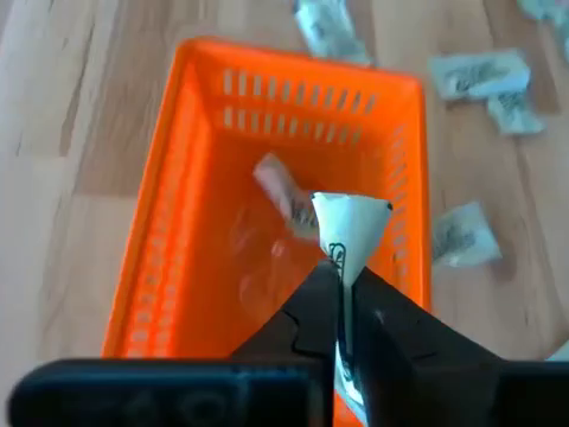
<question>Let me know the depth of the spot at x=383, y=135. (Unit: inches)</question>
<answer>8.0 in, roughly.</answer>
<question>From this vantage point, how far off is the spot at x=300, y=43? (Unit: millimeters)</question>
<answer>250 mm from the camera.</answer>
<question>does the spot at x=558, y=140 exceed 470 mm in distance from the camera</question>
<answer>no</answer>
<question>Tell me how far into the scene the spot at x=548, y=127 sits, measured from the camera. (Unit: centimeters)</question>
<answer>25.0 cm, roughly.</answer>
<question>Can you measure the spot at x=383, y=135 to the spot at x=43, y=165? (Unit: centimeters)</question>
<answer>Just about 17.8 cm.</answer>
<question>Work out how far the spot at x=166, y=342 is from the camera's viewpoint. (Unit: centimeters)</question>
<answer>I'd estimate 17.1 cm.</answer>
